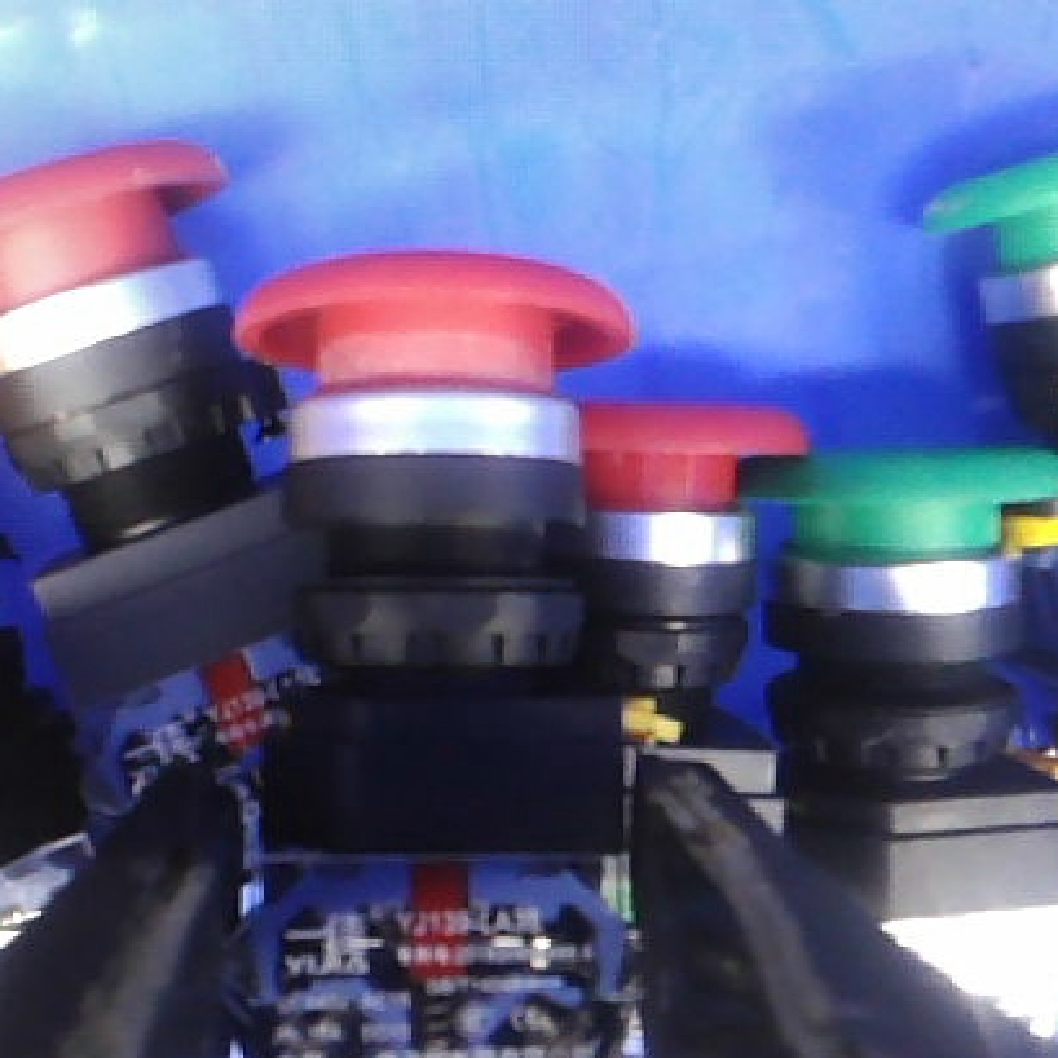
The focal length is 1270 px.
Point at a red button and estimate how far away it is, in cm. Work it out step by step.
Position in the image: (73, 221)
Opposite edges: (34, 169), (70, 286)
Span in the image = sqrt((70 - 34)^2 + (286 - 169)^2) = 122 px
True span: about 1.2 cm
Distance from the camera = focal length * true span / span in the image = 1270 * 1.2 / 122 = 12.5 cm
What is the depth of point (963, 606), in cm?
14.4
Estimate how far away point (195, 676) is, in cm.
13.6
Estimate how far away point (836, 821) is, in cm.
14.7
